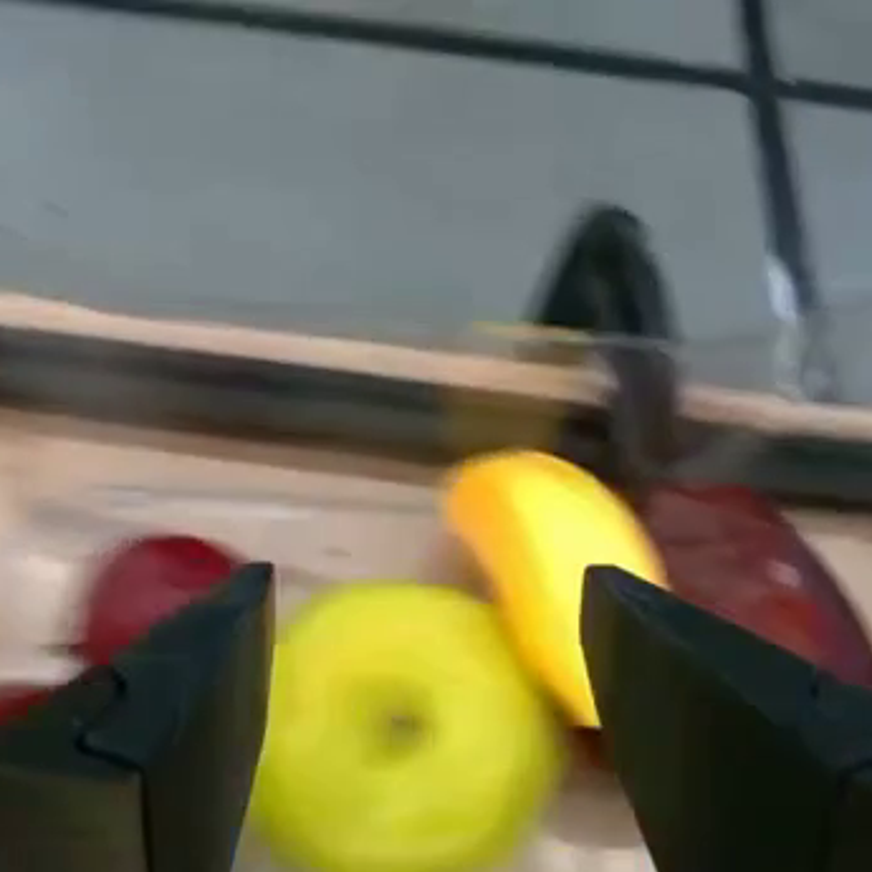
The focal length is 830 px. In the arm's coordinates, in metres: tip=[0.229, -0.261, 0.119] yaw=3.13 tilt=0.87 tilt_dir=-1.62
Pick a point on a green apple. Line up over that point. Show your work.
Green apple: at (390, 731)
Spot straight below the gripper: (389, 701)
Gap right in the picture ≈ 0.000 m
Gap up in the picture ≈ -0.005 m
Picture right, in the arm's axes = (cos(yaw), sin(yaw)) = (cos(3.13), sin(3.13)) = (-1.000, 0.012)
Picture up, in the arm's axes = (-sin(yaw), cos(yaw)) = (-0.012, -1.000)
Move = gap right * picture right + gap up * picture up = 0.000 * (-1.000, 0.012) + (-0.005) * (-0.012, -1.000) = (0.000, 0.005) m
New position = tip + move = (0.229, -0.261) + (0.000, 0.005) = (0.229, -0.256) m
Distance to move = sqrt(0.000^2 + 0.005^2) = 0.005 m
Lined up before the move (within 0.02 m)? 0.005 < 0.02, so yes
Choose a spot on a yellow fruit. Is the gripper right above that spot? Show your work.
Yellow fruit: at (547, 567)
Spot straight below the gripper: (389, 701)
Gap right in the picture ≈ 0.033 m
Gap up in the picture ≈ 0.027 m
Picture right, in the arm's axes = (cos(yaw), sin(yaw)) = (cos(3.13), sin(3.13)) = (-1.000, 0.012)
Picture up, in the arm's axes = (-sin(yaw), cos(yaw)) = (-0.012, -1.000)
Move = gap right * picture right + gap up * picture up = 0.033 * (-1.000, 0.012) + 0.027 * (-0.012, -1.000) = (-0.033, -0.027) m
New position = tip + move = (0.229, -0.261) + (-0.033, -0.027) = (0.196, -0.288) m
Distance to move = sqrt((-0.033)^2 + (-0.027)^2) = 0.043 m
Lined up (within 0.02 m)? 0.043 >= 0.02, so no
